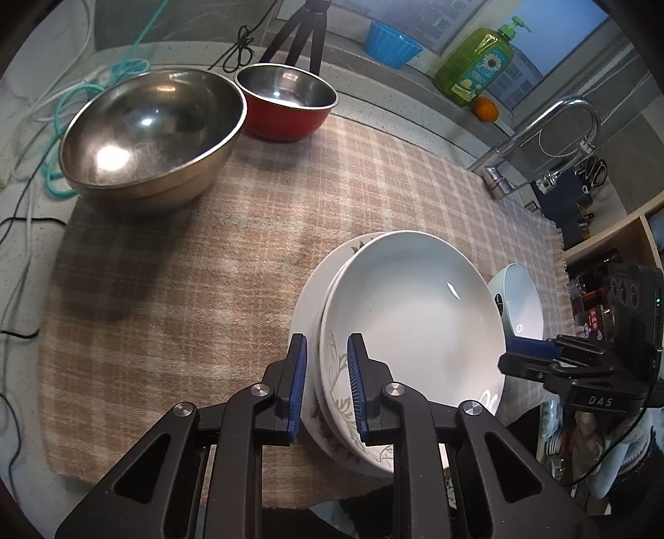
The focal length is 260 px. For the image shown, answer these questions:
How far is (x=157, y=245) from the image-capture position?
16.2 centimetres

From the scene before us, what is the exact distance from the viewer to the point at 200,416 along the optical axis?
6.7cm

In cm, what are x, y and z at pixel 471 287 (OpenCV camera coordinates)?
(13.1, 1.0, 20.7)

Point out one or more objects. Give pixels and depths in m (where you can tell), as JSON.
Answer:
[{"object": "flatter floral plate", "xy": [309, 299], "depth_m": 0.164}, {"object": "steel bowl", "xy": [152, 135], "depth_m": 0.151}, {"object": "top deep plate", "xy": [415, 315], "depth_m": 0.196}, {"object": "red bowl", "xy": [286, 102]}]

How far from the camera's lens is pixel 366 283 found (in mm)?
174

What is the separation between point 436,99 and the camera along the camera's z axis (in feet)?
1.309

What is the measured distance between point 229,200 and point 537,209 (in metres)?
0.709

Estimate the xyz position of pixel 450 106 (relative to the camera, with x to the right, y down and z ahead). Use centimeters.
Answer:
(26.3, -36.2, 41.0)

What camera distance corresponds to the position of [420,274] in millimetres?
202

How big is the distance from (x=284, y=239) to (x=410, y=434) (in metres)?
0.172

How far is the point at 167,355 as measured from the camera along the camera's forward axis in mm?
142

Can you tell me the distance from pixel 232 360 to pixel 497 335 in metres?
0.224

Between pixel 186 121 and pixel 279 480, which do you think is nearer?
pixel 279 480

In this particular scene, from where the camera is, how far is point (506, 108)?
0.519m

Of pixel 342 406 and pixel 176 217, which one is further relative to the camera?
pixel 176 217

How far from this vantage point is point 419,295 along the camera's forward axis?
20.1 centimetres

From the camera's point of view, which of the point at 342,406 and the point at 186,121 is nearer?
the point at 342,406

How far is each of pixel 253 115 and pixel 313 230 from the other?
0.123 meters
